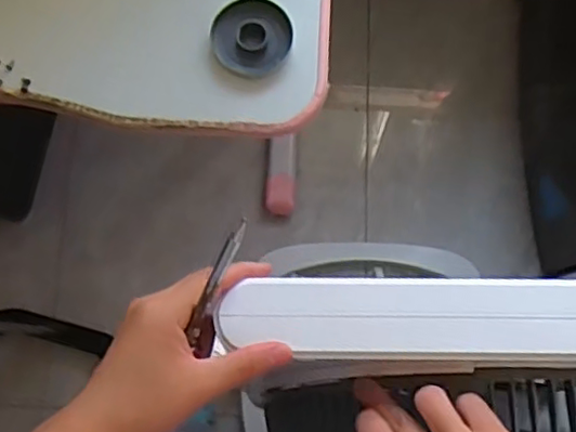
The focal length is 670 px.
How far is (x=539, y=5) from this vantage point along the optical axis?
4.230 feet

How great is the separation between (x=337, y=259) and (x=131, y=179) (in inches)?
18.23

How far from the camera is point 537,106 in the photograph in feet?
4.304

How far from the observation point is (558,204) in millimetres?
1240

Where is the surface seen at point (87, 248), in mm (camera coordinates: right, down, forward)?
(-407, 66, 1355)

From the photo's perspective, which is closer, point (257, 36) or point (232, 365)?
point (232, 365)

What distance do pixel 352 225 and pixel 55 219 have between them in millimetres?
600

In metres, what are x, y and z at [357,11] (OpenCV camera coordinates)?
(0.151, -0.444, 1.442)

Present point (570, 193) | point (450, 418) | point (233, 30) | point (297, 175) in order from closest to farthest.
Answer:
point (450, 418)
point (233, 30)
point (570, 193)
point (297, 175)

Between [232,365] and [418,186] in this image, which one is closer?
[232,365]

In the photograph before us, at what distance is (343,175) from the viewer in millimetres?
1359

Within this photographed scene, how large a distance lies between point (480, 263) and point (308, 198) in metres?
0.364

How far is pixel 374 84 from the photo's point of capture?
1.417 meters

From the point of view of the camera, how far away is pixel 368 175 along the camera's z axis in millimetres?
1367

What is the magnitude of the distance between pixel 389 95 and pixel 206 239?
1.601 ft

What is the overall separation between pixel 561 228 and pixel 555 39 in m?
0.359

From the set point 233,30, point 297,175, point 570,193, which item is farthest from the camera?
point 297,175

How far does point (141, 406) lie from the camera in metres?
0.346

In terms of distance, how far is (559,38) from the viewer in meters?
1.256

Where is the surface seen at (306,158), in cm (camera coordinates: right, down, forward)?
(3.9, -11.7, 136.0)

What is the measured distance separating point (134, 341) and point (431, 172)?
1100mm

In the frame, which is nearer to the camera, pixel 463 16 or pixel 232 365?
pixel 232 365

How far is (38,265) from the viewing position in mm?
1322
